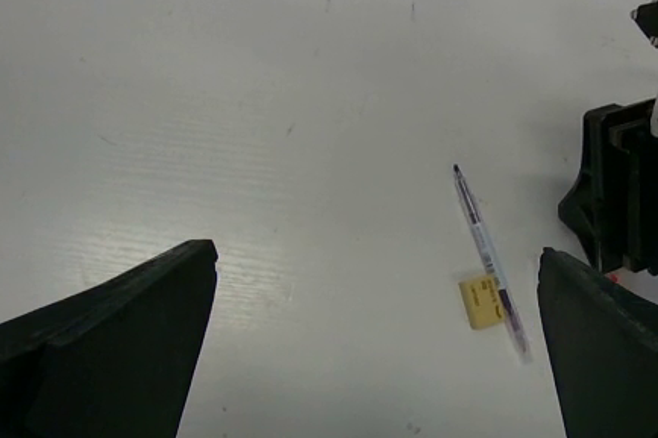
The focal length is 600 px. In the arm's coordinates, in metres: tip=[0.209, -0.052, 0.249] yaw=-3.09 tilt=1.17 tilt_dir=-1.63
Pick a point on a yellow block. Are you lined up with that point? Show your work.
Yellow block: pixel (479, 293)
Where the gripper would land if lowered straight down: (291, 318)
Error right in the image ≈ 0.122 m
Error up in the image ≈ 0.020 m
Image right, in the arm's axes = (cos(yaw), sin(yaw)) = (cos(-3.09), sin(-3.09)) = (-0.999, -0.052)
Image up, in the arm's axes = (-sin(yaw), cos(yaw)) = (0.052, -0.999)
Move = error right × image right + error up × image up = 0.122 × (-0.999, -0.052) + 0.020 × (0.052, -0.999) = (-0.121, -0.026) m
Goal = tip + move = (0.209, -0.052) + (-0.121, -0.026) = (0.088, -0.078) m
Length of the move = √((-0.121)² + (-0.026)²) = 0.124 m
Lined up (within 0.02 m)? 0.124 ≥ 0.02, so no
